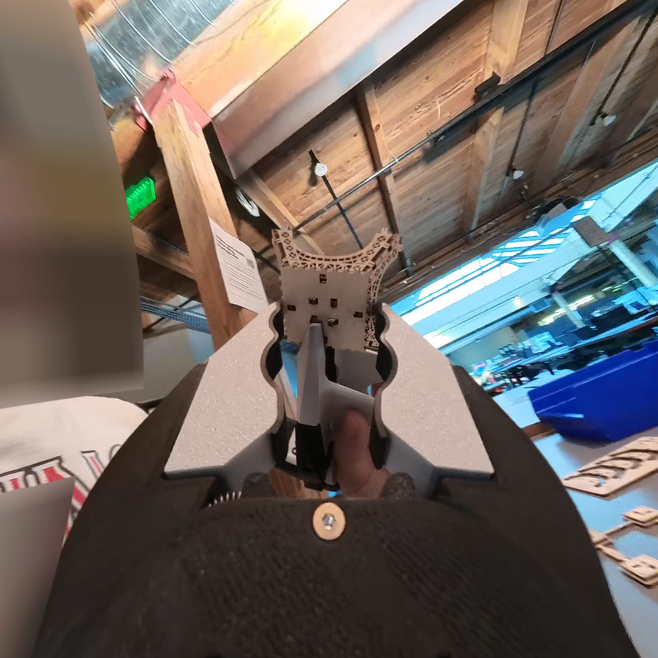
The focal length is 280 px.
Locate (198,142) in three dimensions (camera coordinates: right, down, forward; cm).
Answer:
(-72.7, -104.1, 154.0)

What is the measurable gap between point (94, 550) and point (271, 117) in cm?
192.8

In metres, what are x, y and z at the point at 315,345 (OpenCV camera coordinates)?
(-0.007, 0.009, 0.148)

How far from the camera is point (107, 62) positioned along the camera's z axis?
3.920 ft

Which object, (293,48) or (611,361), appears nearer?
(611,361)

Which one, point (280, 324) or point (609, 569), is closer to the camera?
point (280, 324)

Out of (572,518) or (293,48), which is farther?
(293,48)

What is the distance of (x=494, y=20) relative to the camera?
2.331m

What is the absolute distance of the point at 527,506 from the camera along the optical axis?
2.19 inches

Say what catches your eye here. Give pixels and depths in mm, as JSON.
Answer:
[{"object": "blue bin", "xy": [601, 402], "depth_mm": 481}]

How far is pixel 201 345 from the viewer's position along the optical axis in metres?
3.582

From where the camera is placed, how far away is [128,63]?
1.212m

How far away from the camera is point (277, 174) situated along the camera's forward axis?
2.856m

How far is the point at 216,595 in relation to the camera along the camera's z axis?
1.63 inches

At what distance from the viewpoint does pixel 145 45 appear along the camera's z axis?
3.885 feet

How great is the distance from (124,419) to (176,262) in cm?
321.4

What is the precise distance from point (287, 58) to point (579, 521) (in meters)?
2.228

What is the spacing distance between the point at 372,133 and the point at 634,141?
516.8 centimetres
